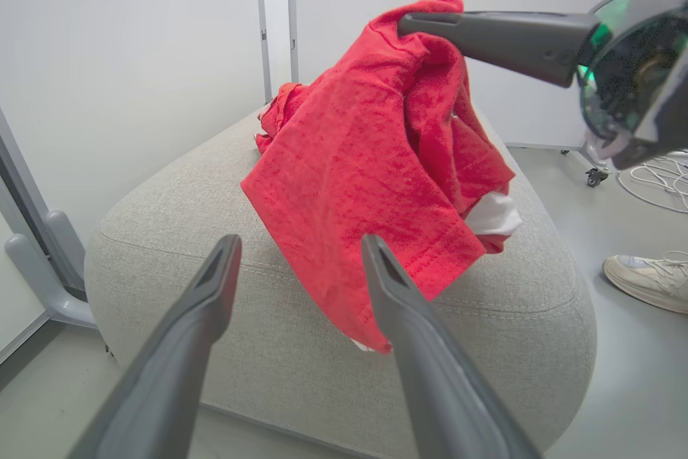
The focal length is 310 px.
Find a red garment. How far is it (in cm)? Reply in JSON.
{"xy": [380, 165], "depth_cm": 15.4}
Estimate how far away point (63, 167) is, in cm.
59.4
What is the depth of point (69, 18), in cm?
55.4
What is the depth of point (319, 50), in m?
1.318
